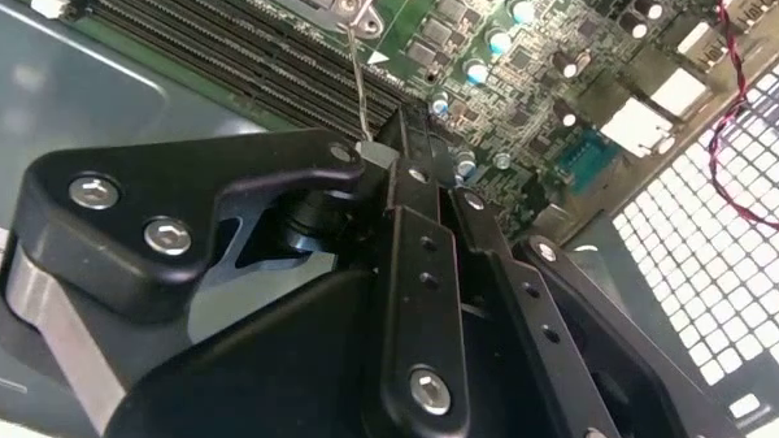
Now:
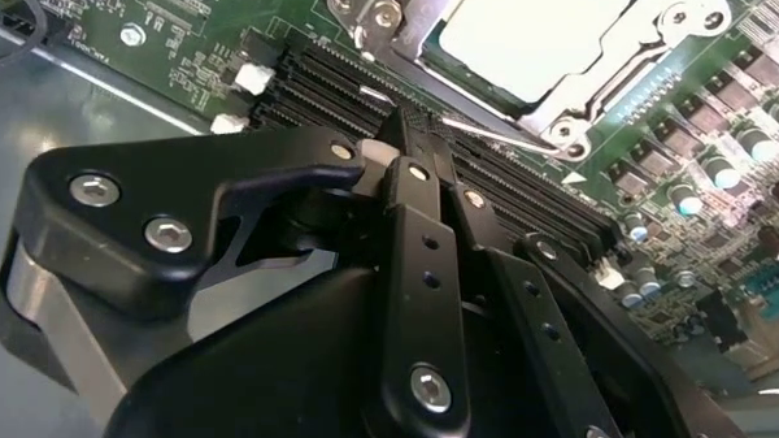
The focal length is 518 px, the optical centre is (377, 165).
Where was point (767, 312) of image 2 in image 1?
[576, 186]
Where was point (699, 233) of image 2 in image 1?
[502, 111]
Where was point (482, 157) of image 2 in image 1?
[287, 36]
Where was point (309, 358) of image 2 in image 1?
on the gripper
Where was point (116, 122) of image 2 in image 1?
out of view
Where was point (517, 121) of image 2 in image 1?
out of view
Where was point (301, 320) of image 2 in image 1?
on the gripper
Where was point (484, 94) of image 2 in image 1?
out of view
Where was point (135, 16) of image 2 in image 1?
out of view
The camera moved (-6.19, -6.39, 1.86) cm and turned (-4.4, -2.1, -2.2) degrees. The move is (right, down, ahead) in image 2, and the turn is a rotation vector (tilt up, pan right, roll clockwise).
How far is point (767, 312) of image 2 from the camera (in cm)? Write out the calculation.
Match in image 1: (576, 186)
Lens distortion: small
With the camera's turn undone = (576, 186) rotated by (4.4, 2.1, 2.2) degrees = (598, 154)
Disparity in x = 598 − 767 = -169 px
Pixels from centre = 598 − 377 = 221 px
Depth = (focal length × move right − pixels from centre × move ahead) / disparity = (518 × (-6.19) − 221 × 1.86) / (-169) = (-3206.42 − 411.06) / (-169) = -3617.48 / (-169) = 21.4 cm
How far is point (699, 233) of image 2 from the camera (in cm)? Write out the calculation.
Match in image 1: (502, 111)
Lens distortion: small
With the camera's turn undone = (502, 111) rotated by (4.4, 2.1, 2.2) degrees = (527, 75)
Disparity in x = 527 − 699 = -172 px
Pixels from centre = 527 − 377 = 150 px
Depth = (focal length × move right − pixels from centre × move ahead) / disparity = (518 × (-6.19) − 150 × 1.86) / (-172) = (-3206.42 − 279) / (-172) = -3485.42 / (-172) = 20.3 cm
